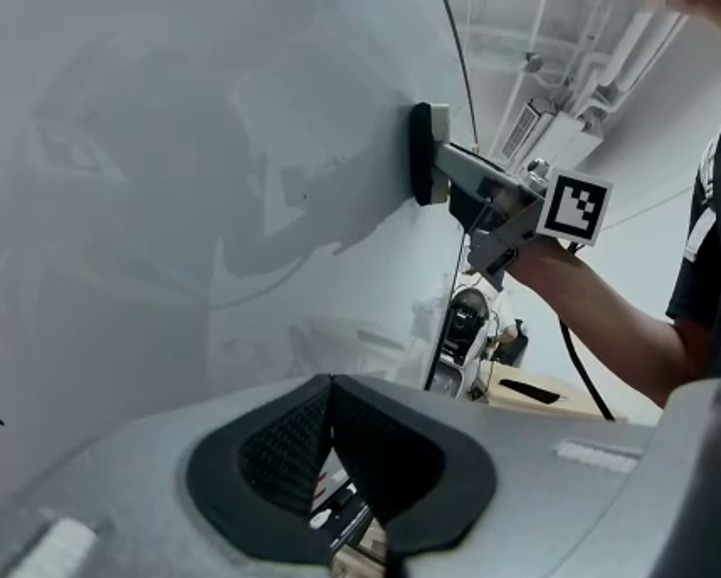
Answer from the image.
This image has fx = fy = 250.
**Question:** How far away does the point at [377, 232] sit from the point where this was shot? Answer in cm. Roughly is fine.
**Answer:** ~26cm

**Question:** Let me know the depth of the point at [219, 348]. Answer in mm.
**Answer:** ~127mm

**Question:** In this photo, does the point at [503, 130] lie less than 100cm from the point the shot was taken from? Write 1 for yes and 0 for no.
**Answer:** 0

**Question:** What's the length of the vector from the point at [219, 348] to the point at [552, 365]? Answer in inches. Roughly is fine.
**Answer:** ~148in

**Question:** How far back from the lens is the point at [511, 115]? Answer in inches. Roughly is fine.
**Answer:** ~84in

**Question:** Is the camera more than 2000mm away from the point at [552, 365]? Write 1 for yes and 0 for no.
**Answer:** 1

